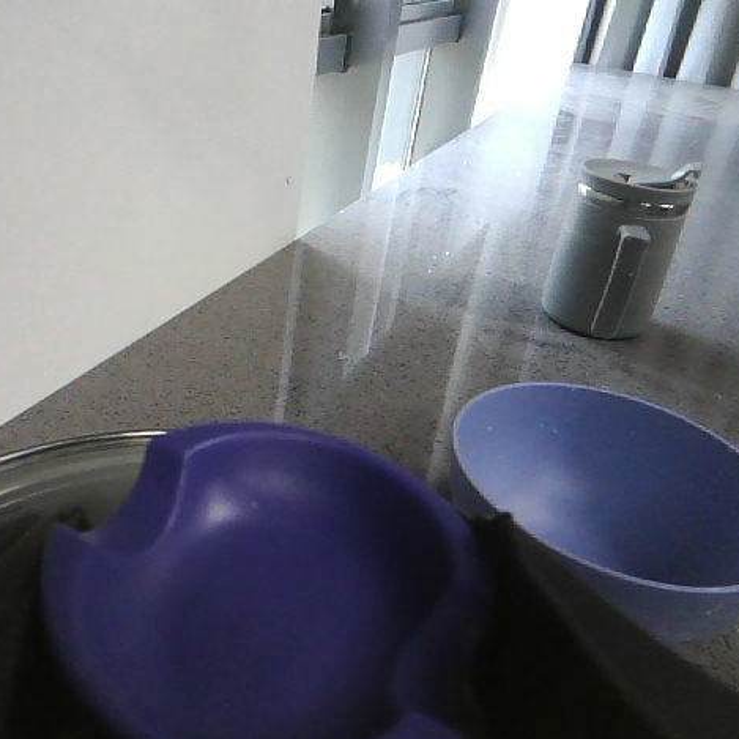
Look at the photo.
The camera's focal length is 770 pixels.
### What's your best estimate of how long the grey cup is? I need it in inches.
5

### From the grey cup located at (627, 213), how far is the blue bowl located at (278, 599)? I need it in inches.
22

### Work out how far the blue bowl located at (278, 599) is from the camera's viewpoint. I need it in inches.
4

